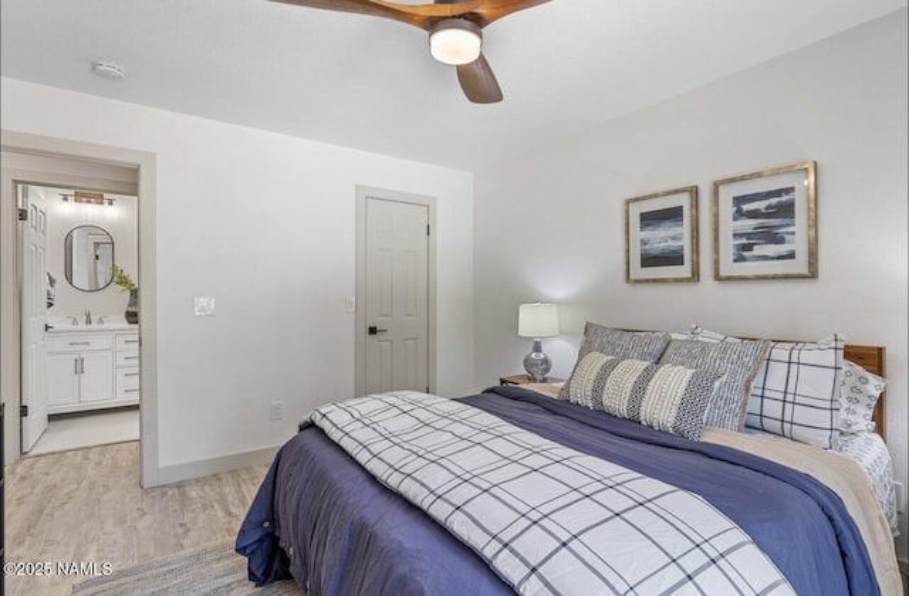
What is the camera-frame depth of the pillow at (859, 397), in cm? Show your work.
Edge pixels: (855, 363), (846, 434)
Physical size across the view ≈ 29.6 cm
Size in the image = √((855 - 846)² + (434 - 363)²) = 72 px
Focal length ≈ 450 px
Depth = focal length · physical size / size in the image = 450 · 29.6 / 72 = 185.0 cm
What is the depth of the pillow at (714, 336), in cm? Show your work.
Edge pixels: (691, 324), (740, 341)
Physical size across the view ≈ 26.6 cm
Size in the image = √((740 - 691)² + (341 - 324)²) = 52 px
Depth = focal length · physical size / size in the image = 450 · 26.6 / 52 = 230.2 cm
